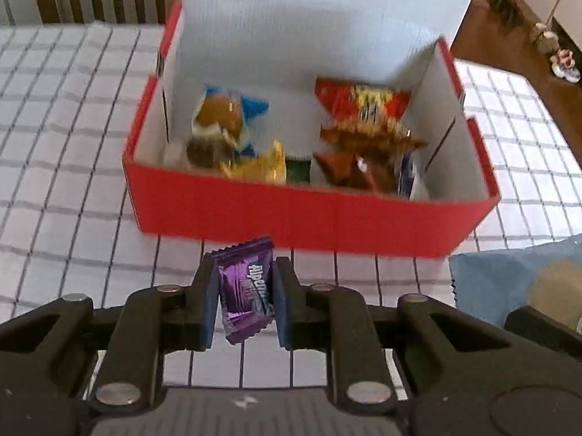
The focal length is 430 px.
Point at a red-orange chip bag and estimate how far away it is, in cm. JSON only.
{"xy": [348, 101], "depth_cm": 41.3}
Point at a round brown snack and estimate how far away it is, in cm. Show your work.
Location: (221, 111)
Edge pixels: (201, 106), (243, 123)
Size in the image = √((243 − 201)² + (123 − 106)²) = 45 px
True size ≈ 3.9 cm
Distance from the camera = focal length × true size / size in the image = 430 × 3.9 / 45 = 37.3 cm
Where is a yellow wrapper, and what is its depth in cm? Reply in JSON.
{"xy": [269, 168], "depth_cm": 33.4}
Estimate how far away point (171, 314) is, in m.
0.094
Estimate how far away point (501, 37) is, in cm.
209.0
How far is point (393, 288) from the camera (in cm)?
34.7
